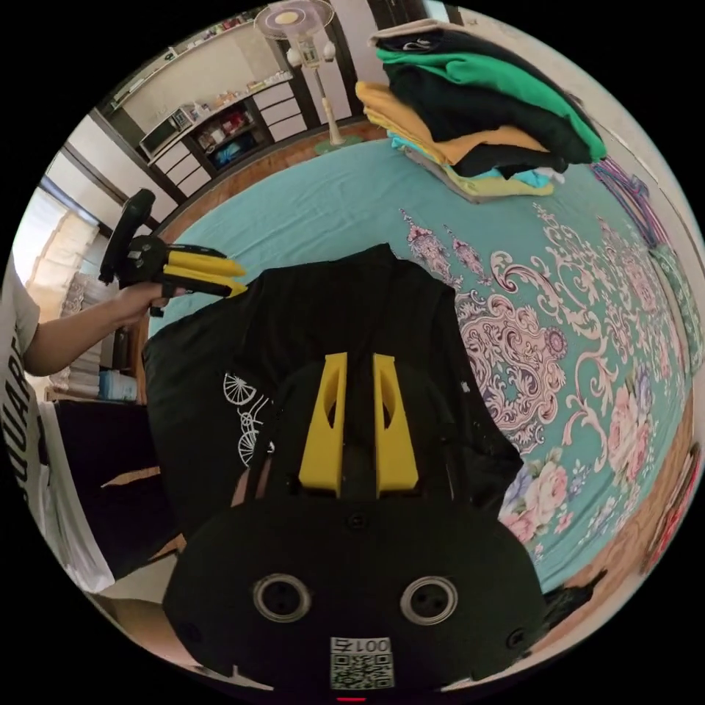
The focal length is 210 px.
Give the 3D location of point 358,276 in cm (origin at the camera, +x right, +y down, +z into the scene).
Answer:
(0.5, -13.2, 31.5)

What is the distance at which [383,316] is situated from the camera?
0.295 m

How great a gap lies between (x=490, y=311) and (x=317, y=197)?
1.446ft

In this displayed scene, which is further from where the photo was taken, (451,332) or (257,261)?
(257,261)

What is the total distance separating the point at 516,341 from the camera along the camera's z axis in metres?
0.261

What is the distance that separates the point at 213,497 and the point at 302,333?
13.84 inches

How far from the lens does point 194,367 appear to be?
31.7 cm

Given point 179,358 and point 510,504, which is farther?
point 179,358

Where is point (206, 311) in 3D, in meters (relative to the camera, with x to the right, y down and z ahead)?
(-0.302, -0.097, 0.348)

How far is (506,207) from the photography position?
1.044 ft

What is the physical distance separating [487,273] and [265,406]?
425mm

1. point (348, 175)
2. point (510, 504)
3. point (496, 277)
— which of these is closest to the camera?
point (510, 504)

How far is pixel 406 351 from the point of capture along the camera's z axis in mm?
279

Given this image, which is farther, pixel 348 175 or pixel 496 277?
pixel 348 175

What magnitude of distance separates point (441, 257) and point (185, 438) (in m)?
0.575

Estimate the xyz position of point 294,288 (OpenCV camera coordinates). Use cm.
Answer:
(-10.5, -12.0, 33.1)

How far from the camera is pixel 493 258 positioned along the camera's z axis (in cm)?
29.6

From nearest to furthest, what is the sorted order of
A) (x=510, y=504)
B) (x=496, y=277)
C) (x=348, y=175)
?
1. (x=510, y=504)
2. (x=496, y=277)
3. (x=348, y=175)

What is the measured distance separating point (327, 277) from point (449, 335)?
21.1cm

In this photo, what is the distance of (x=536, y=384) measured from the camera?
24.2 cm

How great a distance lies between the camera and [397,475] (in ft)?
0.198

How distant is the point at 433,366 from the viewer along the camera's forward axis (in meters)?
0.270

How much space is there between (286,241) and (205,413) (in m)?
0.365
